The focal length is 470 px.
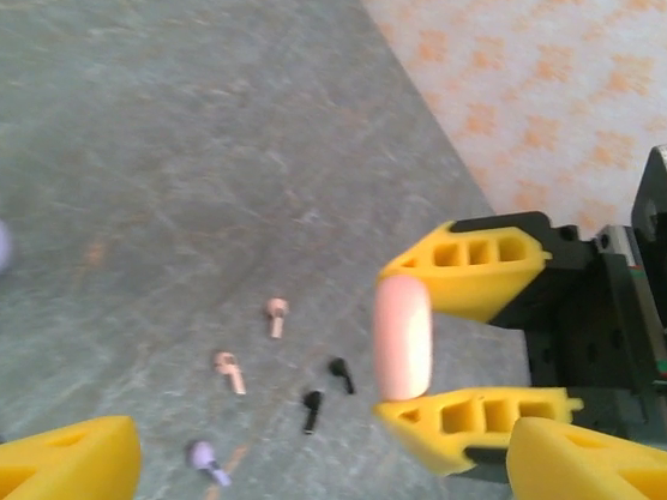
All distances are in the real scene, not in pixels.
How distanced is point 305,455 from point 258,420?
0.150 ft

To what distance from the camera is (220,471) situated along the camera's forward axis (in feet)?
0.96

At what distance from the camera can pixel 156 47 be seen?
1.434ft

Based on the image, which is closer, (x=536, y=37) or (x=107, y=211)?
(x=107, y=211)

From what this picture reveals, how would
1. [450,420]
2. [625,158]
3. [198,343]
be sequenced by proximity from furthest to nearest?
1. [625,158]
2. [198,343]
3. [450,420]

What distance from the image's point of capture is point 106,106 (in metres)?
0.37

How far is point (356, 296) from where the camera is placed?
45.4 cm

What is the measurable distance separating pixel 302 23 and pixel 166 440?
20.90 inches

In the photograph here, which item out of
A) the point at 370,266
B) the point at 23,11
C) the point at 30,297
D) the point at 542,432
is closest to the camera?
the point at 542,432

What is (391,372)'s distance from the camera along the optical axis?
0.16m

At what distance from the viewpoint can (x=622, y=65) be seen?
24.16 inches

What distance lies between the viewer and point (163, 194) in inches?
14.58

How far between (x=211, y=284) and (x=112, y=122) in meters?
0.15

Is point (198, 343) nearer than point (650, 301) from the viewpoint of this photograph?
No

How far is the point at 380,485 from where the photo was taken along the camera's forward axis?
37.5 cm

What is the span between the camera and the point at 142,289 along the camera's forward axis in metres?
0.33

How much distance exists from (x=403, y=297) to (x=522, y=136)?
0.63 m

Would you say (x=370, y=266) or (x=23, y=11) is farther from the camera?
(x=370, y=266)

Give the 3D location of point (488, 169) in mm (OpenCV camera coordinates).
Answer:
(244, -126, 754)

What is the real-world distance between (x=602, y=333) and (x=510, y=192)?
61.1cm

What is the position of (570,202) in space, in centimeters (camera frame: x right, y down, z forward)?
(34.3, -6.9, 69.5)

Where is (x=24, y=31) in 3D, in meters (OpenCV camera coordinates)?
(-0.238, -0.169, 0.357)

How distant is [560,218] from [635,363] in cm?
60.9
